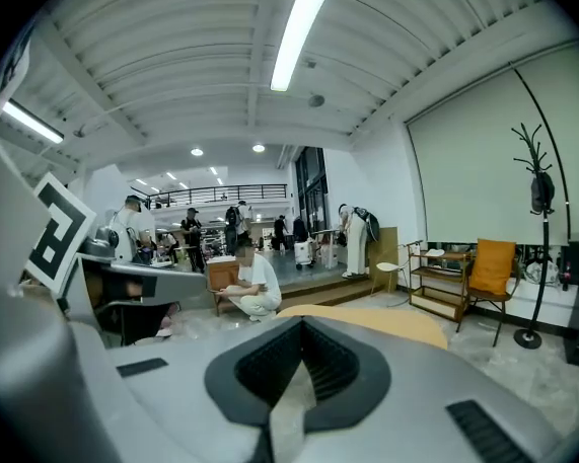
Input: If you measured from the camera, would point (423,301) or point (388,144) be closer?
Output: point (423,301)
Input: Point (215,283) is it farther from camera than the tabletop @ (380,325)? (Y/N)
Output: Y
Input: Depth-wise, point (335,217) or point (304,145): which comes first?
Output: point (304,145)
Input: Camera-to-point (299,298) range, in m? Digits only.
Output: 2.05
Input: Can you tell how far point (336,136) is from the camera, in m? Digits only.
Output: 2.67
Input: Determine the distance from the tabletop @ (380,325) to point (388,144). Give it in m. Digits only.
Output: 2.50
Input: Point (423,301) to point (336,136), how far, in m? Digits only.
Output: 3.08
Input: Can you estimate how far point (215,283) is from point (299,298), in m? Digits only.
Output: 1.16
